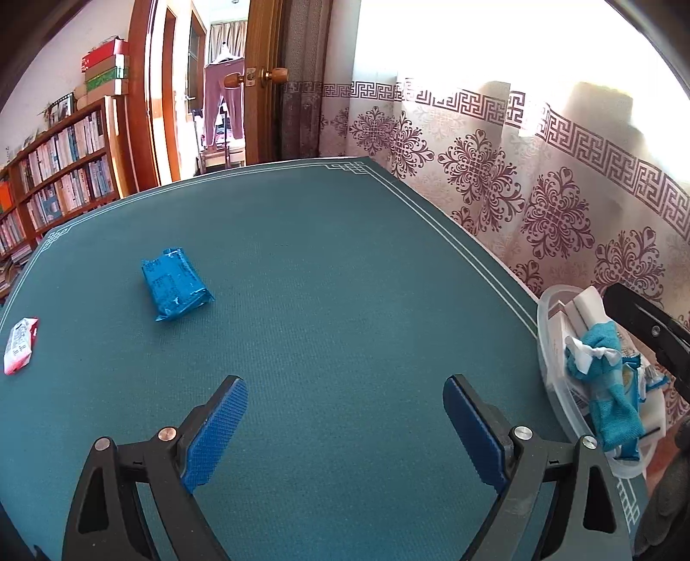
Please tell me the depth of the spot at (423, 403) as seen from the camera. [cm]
It's roughly 16 centimeters from the lens.

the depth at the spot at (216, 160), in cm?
The camera is 262 centimeters from the spot at (216, 160).

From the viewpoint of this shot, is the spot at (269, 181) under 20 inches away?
Yes.

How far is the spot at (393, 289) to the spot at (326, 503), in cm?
My estimate is 18 centimeters.

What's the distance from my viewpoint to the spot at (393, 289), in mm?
239 millimeters or so.

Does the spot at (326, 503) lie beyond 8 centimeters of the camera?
Yes.

